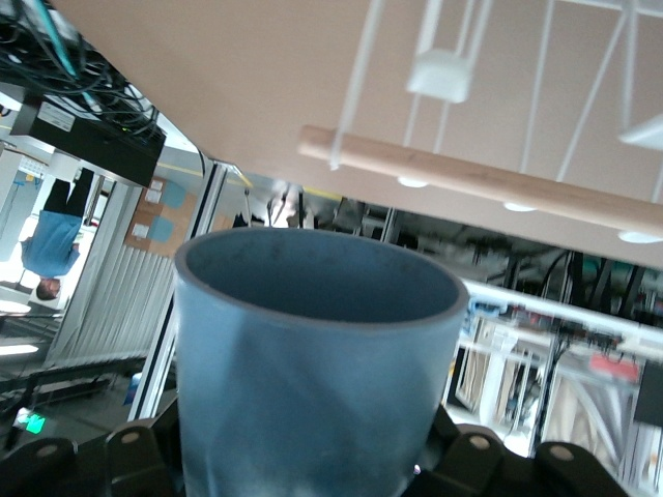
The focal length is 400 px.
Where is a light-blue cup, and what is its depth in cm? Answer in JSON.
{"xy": [316, 335], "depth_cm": 9.0}
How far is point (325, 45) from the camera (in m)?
0.395
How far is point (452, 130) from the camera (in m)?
0.493
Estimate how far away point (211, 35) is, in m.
0.432
